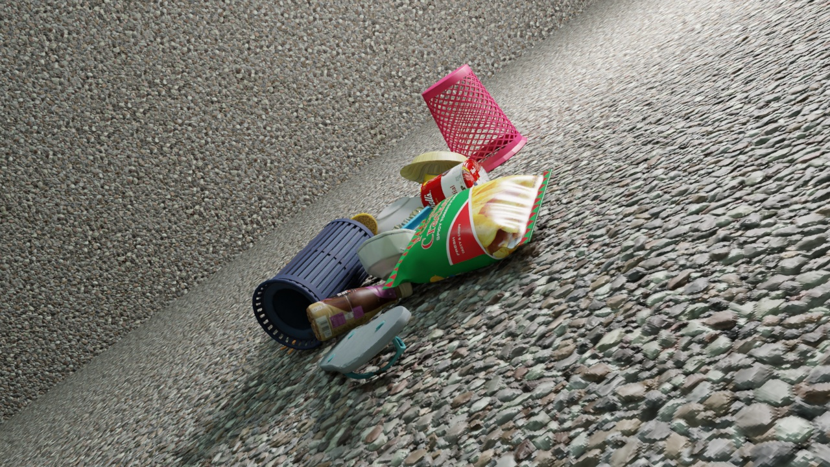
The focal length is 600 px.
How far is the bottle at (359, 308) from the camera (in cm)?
93.0
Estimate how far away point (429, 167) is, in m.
1.326
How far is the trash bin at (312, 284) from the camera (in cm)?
107.4
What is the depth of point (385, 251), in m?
1.008
